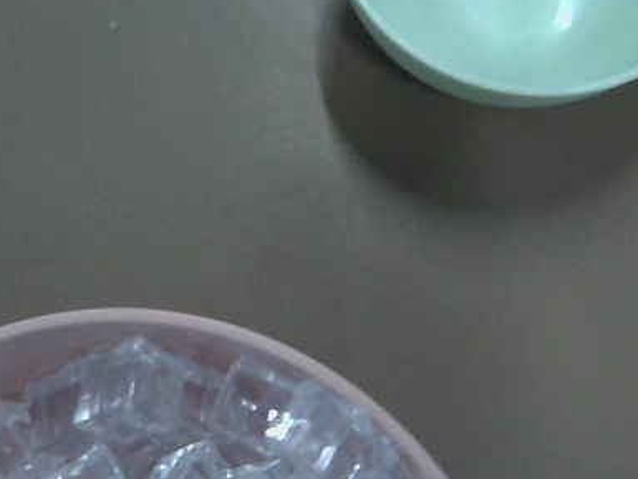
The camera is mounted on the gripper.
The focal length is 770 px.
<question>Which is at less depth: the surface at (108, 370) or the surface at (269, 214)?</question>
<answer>The closer one is the surface at (108, 370).</answer>
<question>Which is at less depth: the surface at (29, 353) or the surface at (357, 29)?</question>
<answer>The closer one is the surface at (29, 353).</answer>
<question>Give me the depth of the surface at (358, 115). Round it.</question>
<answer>It's 0.30 meters away.</answer>
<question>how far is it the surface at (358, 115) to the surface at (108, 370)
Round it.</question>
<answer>Straight line: 0.15 meters.</answer>
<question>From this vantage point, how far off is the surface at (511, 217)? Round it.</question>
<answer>It's 0.30 meters away.</answer>
